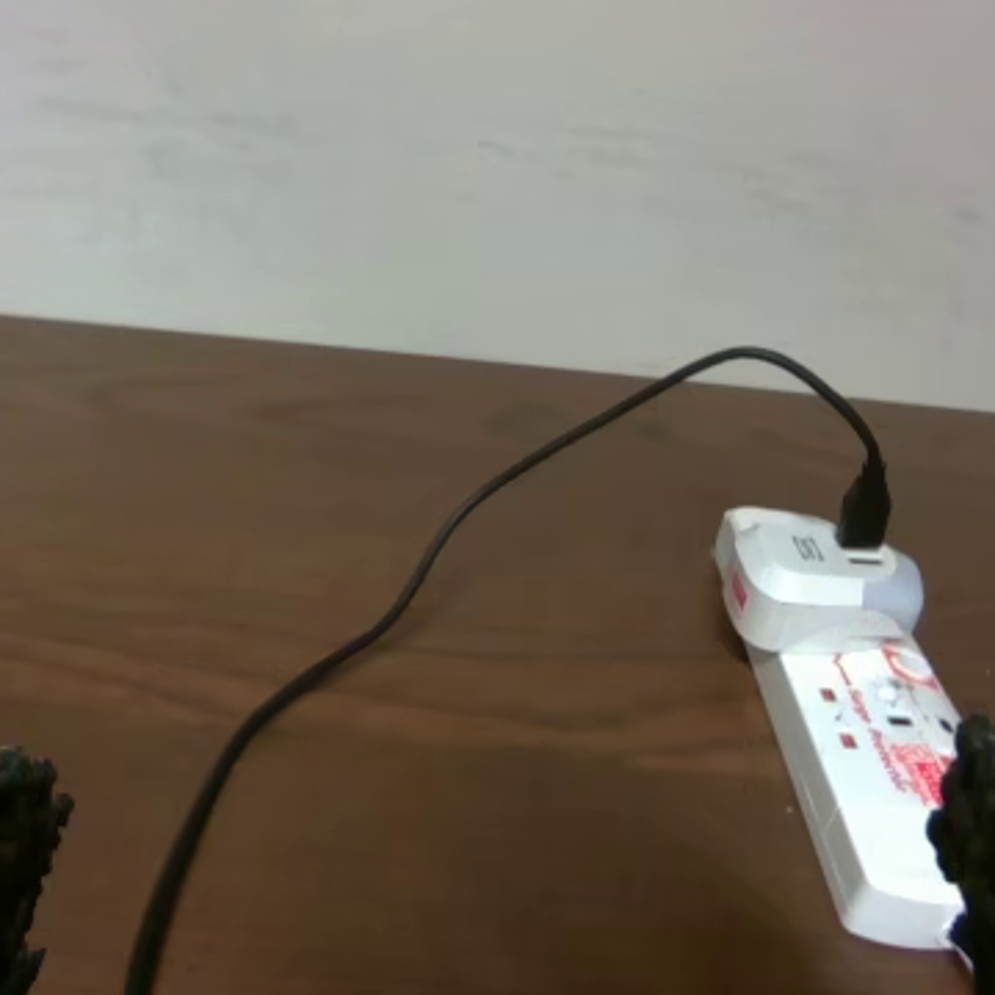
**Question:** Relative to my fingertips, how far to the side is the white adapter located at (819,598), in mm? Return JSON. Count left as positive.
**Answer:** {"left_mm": -126}

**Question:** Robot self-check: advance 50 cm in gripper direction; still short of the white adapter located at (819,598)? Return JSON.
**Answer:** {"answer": false}

